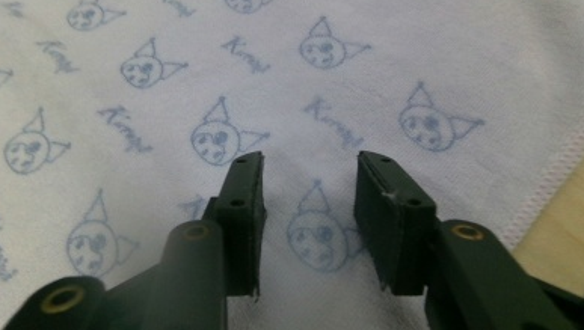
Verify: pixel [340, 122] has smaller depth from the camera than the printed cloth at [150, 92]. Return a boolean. true
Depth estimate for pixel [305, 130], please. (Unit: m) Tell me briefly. From where the picture was taken, pixel [305, 130] is about 0.124 m away.
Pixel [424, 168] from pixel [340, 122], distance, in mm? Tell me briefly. Going straight from pixel [424, 168] to pixel [340, 122] covers 34 mm.
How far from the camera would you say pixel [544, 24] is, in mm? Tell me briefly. Along the camera's viewing axis, pixel [544, 24] is 145 mm out.
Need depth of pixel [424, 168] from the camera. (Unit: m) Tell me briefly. The z-distance from the camera to pixel [424, 168] is 0.116 m.
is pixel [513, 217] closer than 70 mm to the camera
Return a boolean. false
